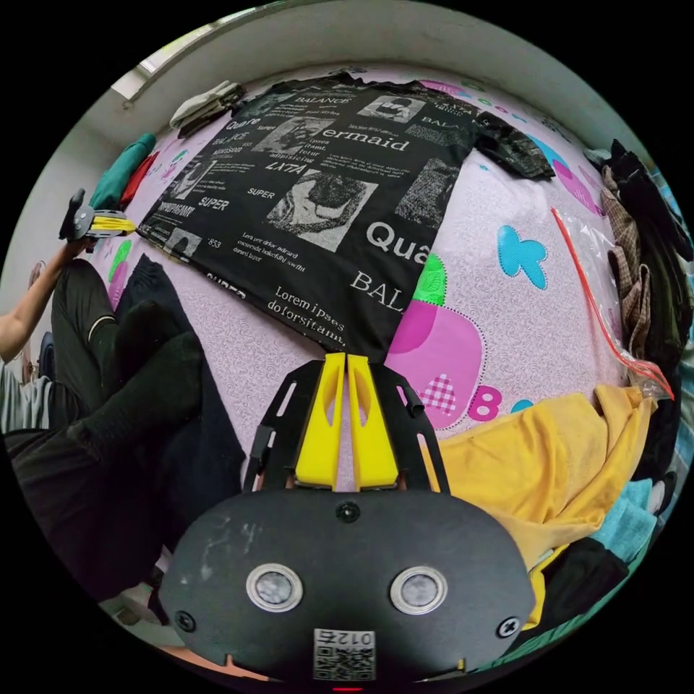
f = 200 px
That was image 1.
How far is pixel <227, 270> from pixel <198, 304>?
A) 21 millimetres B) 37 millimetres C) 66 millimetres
C) 66 millimetres
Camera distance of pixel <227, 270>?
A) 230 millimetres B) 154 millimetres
A) 230 millimetres
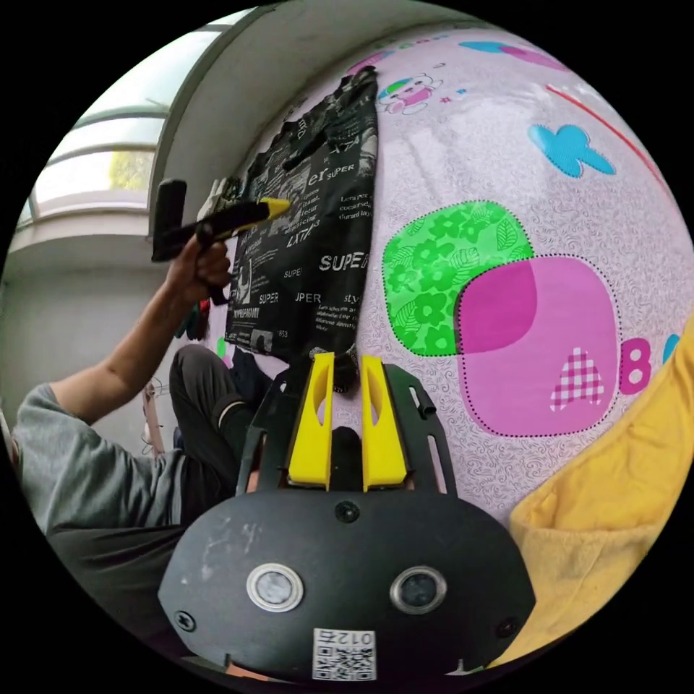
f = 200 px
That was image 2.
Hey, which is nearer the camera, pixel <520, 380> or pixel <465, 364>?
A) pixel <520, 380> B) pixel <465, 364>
A) pixel <520, 380>
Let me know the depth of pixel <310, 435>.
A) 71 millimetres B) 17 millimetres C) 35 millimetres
A) 71 millimetres
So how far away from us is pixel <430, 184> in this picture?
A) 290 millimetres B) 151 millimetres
B) 151 millimetres
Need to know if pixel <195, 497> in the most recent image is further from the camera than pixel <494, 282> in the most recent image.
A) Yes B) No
A) Yes
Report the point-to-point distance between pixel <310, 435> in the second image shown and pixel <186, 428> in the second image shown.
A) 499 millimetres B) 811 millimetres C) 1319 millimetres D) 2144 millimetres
A) 499 millimetres
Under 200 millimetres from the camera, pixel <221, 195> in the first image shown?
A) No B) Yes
A) No
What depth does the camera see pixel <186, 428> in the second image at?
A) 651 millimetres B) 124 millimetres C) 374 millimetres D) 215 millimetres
C) 374 millimetres
